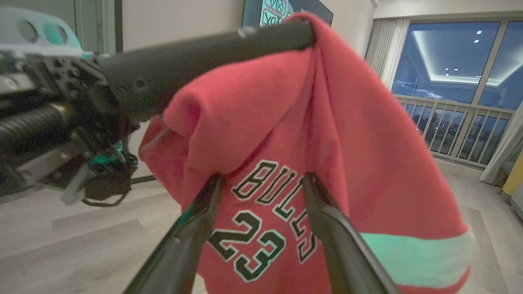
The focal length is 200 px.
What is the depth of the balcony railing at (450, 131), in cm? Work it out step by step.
True size ≈ 88.5 cm
Opposite edges: (447, 158), (455, 102)
Size in pixels = sqrt((455 - 447)^2 + (158 - 102)^2) = 57 px
Distance from the camera = focal length * true size / size in pixels = 200 * 88.5 / 57 = 310.5 cm
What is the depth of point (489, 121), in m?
2.82
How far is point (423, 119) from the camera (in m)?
3.32
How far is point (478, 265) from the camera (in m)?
1.02
